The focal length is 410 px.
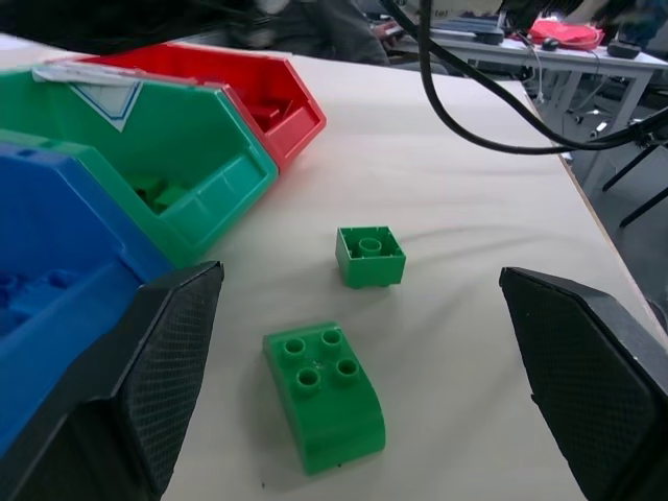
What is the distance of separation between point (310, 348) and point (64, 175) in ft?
0.344

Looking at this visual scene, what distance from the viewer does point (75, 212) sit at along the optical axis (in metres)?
0.144

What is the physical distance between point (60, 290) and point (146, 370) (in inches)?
4.27

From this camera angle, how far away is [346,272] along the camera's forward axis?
207 mm

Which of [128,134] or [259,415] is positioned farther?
[128,134]

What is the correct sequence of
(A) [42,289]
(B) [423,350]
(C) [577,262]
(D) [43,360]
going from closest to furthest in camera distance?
(D) [43,360], (A) [42,289], (B) [423,350], (C) [577,262]

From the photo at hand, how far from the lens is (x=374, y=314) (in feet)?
0.655

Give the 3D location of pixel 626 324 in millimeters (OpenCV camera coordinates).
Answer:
(49, 12, 68)

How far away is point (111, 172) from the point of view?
0.503 feet

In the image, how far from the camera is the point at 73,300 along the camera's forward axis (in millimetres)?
129

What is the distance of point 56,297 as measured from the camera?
12.9cm

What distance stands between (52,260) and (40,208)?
0.078 ft

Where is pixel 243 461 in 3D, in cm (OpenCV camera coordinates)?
(-3.0, 7.0, 13.6)

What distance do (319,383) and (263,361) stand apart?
0.039 metres

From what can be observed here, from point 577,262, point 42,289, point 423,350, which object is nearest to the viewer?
point 42,289

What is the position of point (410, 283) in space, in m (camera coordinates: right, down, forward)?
(0.041, 0.017, 0.220)

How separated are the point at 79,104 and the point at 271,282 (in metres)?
0.170

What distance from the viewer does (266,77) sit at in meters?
0.321

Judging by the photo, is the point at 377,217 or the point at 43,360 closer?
the point at 43,360

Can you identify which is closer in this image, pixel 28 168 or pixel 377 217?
pixel 28 168

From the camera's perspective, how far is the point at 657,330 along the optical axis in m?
0.199

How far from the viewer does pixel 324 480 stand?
133 millimetres
